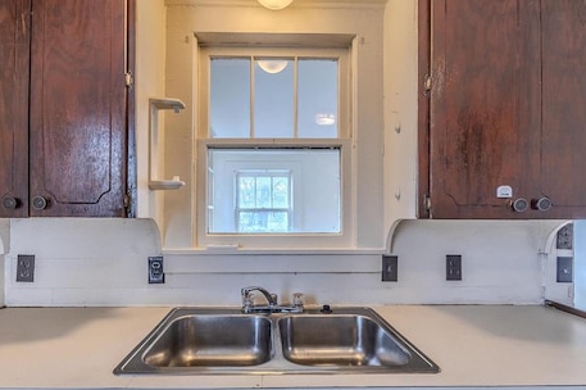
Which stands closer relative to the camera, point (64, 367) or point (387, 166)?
point (64, 367)

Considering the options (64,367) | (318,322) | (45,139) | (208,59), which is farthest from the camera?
(208,59)

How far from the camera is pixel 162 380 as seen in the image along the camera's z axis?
2.56 feet

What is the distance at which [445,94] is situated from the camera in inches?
48.3

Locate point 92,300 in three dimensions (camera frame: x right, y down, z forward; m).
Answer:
(-0.86, 0.45, 1.40)

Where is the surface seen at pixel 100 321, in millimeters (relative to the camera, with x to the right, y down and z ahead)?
(-718, 471, 1216)

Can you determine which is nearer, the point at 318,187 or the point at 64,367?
the point at 64,367

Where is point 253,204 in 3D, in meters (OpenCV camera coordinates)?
(-0.19, 0.05, 1.63)

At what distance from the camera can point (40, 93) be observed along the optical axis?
3.64 feet

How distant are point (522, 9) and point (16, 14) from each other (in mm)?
1704

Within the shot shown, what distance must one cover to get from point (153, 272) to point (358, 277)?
0.88 m

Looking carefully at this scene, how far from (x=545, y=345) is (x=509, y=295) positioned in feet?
1.70

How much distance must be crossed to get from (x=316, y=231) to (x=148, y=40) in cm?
105

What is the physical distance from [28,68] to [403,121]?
133cm

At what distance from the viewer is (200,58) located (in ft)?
5.29

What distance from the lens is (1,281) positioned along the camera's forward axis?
4.45 feet

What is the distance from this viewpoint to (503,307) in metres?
1.51

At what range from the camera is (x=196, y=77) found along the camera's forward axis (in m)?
1.57

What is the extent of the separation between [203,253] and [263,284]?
0.96 feet

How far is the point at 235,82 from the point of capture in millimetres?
1653

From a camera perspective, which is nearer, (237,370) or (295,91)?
(237,370)

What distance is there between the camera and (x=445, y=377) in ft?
2.77

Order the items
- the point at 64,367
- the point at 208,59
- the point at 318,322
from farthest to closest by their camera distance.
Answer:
the point at 208,59
the point at 318,322
the point at 64,367
